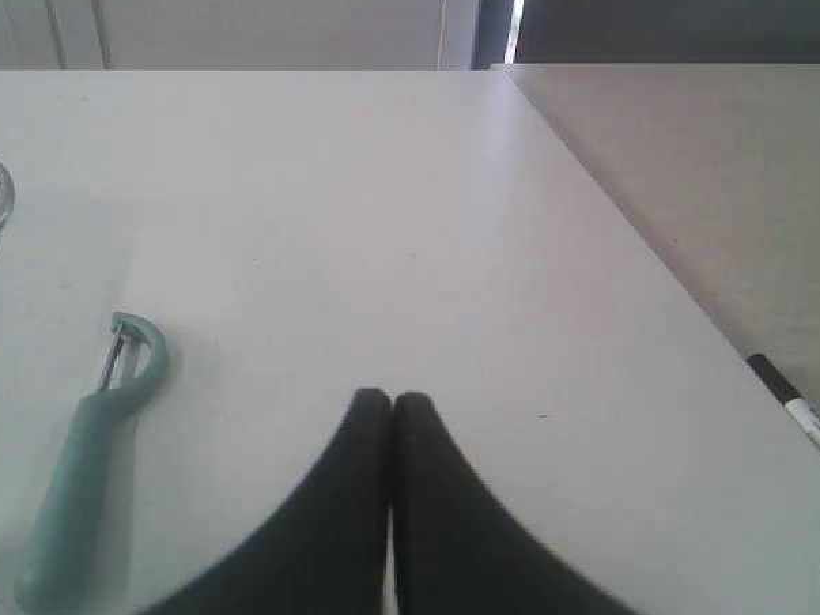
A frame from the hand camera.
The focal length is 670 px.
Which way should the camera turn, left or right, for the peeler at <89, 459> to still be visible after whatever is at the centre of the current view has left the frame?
Left.
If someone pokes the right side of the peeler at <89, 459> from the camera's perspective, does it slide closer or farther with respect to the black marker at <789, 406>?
Farther.
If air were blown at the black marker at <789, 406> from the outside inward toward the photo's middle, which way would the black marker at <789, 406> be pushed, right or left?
Left.
